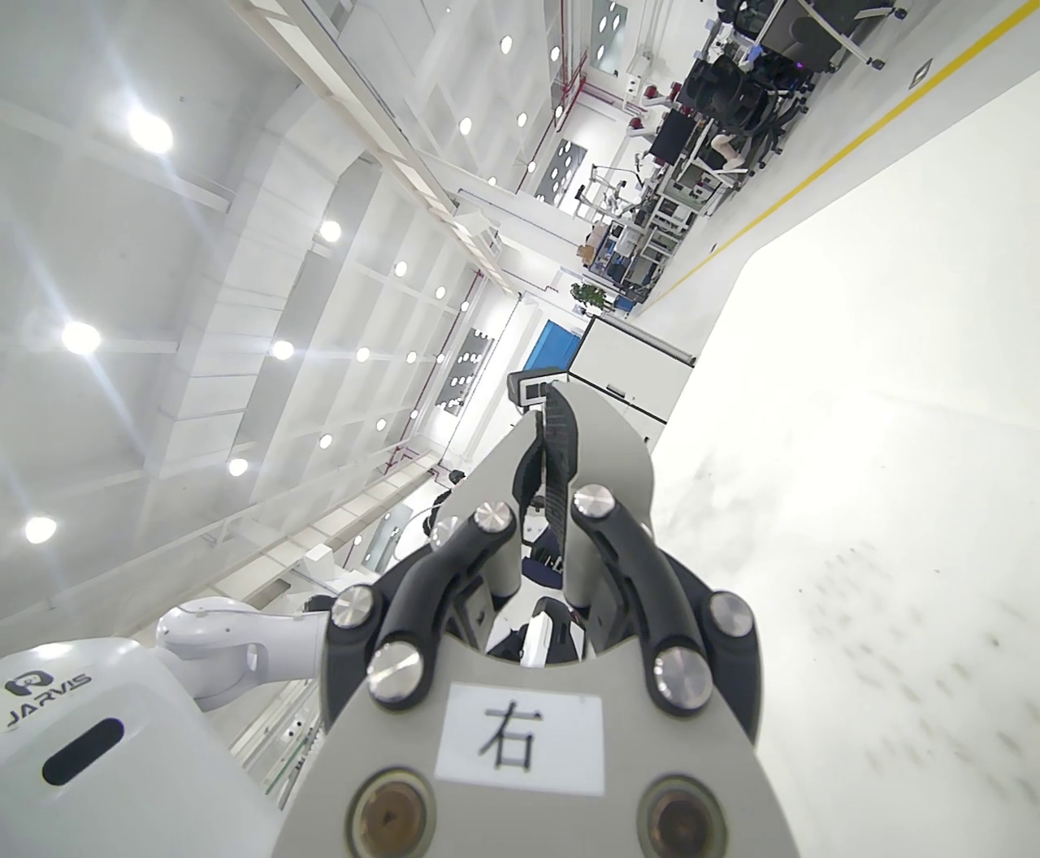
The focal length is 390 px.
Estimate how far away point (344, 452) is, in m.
5.96
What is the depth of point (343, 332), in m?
4.87
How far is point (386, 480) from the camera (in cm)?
682.3
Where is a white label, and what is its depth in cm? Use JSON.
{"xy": [504, 737], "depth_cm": 5.4}
